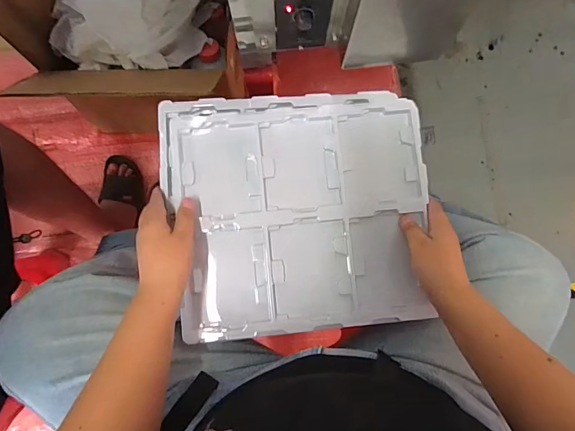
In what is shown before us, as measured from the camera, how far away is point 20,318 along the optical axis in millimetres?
439

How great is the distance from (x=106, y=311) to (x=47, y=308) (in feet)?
0.205

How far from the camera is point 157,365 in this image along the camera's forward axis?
1.171ft

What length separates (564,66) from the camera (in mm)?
1096

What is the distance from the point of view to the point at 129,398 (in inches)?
12.81

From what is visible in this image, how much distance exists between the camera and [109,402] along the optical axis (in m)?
0.318

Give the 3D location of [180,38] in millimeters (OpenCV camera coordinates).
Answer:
(-210, -349, 747)

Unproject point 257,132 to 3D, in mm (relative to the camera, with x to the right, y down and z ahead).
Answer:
(-38, -107, 484)

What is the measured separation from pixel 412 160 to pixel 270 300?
0.834 feet

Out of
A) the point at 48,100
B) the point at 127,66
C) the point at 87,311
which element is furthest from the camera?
the point at 48,100

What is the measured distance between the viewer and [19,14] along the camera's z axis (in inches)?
26.44

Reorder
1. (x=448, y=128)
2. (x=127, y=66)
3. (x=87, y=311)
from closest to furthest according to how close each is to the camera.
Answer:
(x=87, y=311), (x=127, y=66), (x=448, y=128)

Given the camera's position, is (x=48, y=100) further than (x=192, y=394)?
Yes

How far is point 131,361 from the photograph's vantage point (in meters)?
0.345

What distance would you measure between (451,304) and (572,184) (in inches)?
37.53

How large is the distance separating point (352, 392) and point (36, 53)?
0.830m

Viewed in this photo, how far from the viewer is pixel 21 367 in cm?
42.7

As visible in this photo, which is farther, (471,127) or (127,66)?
(471,127)

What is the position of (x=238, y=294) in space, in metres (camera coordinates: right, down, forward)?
(-0.060, 0.096, 0.463)

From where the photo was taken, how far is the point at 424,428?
30.0 centimetres

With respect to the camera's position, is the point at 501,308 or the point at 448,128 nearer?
the point at 501,308

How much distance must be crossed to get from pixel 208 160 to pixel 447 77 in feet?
2.942

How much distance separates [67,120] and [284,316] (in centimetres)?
87.1
